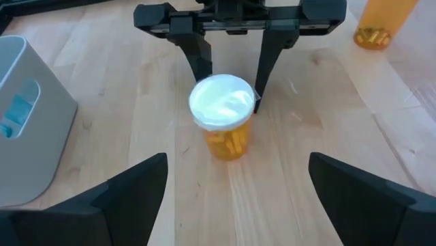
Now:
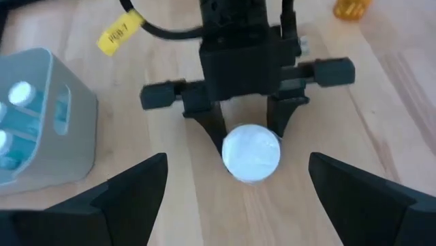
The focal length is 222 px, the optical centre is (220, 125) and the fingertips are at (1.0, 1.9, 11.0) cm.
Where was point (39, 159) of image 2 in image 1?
out of view
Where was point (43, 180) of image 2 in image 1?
out of view
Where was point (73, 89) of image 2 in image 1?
[45, 87]
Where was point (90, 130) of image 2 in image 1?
[57, 142]
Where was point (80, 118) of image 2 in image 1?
[47, 124]
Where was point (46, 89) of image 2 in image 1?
[4, 79]
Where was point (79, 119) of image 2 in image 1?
[42, 124]
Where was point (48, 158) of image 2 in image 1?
out of view
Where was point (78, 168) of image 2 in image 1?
[30, 188]
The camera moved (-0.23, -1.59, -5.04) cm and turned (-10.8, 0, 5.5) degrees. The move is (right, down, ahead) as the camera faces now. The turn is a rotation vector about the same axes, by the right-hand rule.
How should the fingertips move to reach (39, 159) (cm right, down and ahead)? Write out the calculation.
Match in image 1: out of view, so can't triangulate
Depth ≈ 19.1 cm
Right of the camera ≈ -15.8 cm
Down from the camera ≈ 3.0 cm
Offset = (right, down, depth) - fingertips = (-15.8, 3.0, 19.1) - (1.0, 1.9, 11.0) = (-16.8, 1.1, 8.1) cm
Between the fingers? no
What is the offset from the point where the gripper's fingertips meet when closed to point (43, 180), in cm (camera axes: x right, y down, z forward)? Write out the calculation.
Match in image 1: out of view, so can't triangulate
Depth ≈ 21.7 cm
Right of the camera ≈ -17.6 cm
Down from the camera ≈ 5.4 cm
Offset = (right, down, depth) - fingertips = (-17.6, 5.4, 21.7) - (1.0, 1.9, 11.0) = (-18.6, 3.5, 10.7) cm
Between the fingers? no
